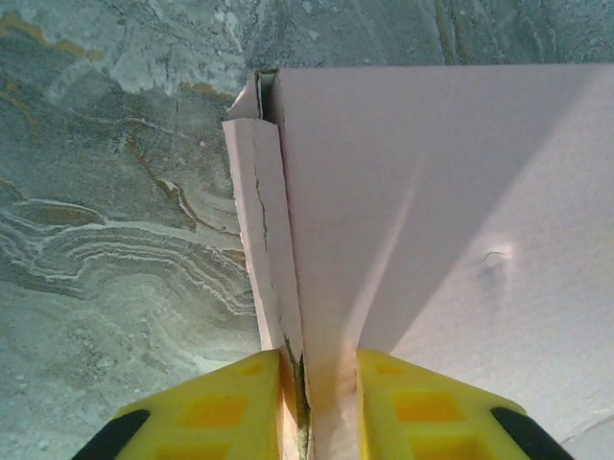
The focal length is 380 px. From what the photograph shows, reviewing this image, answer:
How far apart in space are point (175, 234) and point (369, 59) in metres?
0.07

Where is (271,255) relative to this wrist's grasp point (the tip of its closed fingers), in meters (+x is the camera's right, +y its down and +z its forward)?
(-0.013, -0.028, 0.012)

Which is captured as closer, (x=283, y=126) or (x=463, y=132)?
(x=283, y=126)

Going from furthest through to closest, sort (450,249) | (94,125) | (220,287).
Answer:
(450,249)
(220,287)
(94,125)

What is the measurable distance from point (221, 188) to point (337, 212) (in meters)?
0.03

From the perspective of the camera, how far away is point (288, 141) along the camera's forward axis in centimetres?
10.1

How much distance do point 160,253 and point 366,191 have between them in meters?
0.06

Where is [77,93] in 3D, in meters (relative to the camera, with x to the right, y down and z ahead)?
(-0.051, -0.030, 0.082)

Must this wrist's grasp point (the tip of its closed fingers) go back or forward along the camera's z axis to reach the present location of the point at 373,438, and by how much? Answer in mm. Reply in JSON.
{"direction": "back", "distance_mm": 36}

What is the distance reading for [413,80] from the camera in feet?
0.37

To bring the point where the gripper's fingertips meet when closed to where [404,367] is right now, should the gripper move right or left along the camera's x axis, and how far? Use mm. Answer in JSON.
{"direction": "right", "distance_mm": 18}

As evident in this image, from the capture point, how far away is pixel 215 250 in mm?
101

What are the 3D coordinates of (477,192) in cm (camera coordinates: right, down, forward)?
(5.7, -1.3, 12.9)

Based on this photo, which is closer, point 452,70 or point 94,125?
point 94,125

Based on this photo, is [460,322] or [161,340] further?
[460,322]

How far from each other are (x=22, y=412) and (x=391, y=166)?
0.12m

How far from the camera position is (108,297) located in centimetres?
9.3

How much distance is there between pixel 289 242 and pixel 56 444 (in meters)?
0.08

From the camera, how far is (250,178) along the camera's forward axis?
99 millimetres

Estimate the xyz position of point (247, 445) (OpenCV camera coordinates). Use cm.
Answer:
(-0.9, 3.1, 5.4)

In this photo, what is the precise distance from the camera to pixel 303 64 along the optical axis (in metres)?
0.10

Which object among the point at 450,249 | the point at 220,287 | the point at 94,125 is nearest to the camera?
the point at 94,125

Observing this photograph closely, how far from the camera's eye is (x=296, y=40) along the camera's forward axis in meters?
0.10

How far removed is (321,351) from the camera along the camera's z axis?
0.12 meters

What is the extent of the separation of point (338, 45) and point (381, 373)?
3.36 inches

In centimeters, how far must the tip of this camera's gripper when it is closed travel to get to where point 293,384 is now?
1.1

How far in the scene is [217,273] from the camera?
10.3 centimetres
